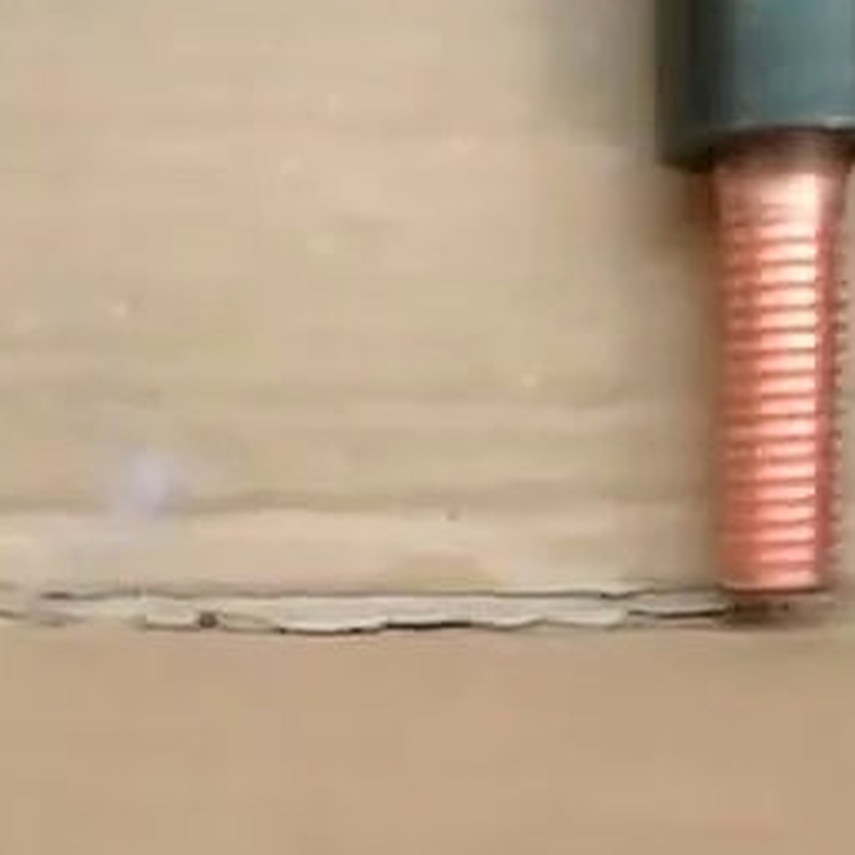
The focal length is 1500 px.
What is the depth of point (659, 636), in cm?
11.5
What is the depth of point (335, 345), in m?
0.113
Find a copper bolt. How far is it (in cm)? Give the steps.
Pixel: (779, 188)
Endpoints: (783, 135), (783, 606)
Span in pixels = 606 - 135 = 471 px
True span ≈ 3.2 cm
Depth = focal length × true span / span in pixels = 1500 × 3.2 / 471 = 10.2 cm
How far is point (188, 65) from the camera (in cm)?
11.0
